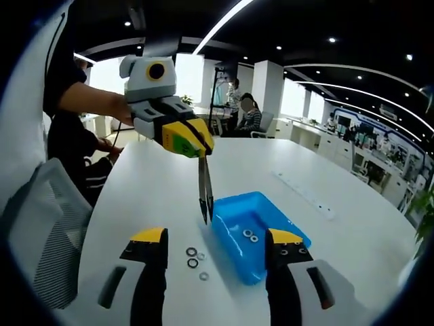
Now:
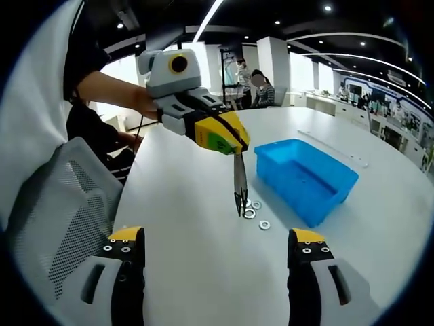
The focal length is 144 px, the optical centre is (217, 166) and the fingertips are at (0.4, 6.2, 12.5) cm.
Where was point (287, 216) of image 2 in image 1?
[227, 271]
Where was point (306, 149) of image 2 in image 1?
[265, 204]
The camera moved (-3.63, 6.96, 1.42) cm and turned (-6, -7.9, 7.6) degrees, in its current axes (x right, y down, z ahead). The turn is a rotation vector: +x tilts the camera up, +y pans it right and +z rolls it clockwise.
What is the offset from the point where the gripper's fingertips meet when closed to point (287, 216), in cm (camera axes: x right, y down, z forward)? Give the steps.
Match in image 1: (227, 271)
Lens distortion: too large to triangulate
Estimated depth: about 17.7 cm
Right of the camera: about 9.9 cm
Down from the camera: about 7.1 cm
From the fingertips = (right, down, depth) - fingertips = (9.9, 7.1, 17.7) - (0.4, 6.2, 12.5) = (9.5, 0.9, 5.2) cm
Would the fingertips close on that exact spot? no
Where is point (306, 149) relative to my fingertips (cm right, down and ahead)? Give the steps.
Match in image 1: (265, 204)
Lens distortion: too large to triangulate
Estimated depth: about 25.5 cm
Right of the camera: about 18.4 cm
Down from the camera: about -3.5 cm
From the fingertips = (right, down, depth) - fingertips = (18.4, -3.5, 25.5) - (0.4, 6.2, 12.5) = (18.0, -9.7, 13.0) cm
Would the fingertips close on that exact spot? no
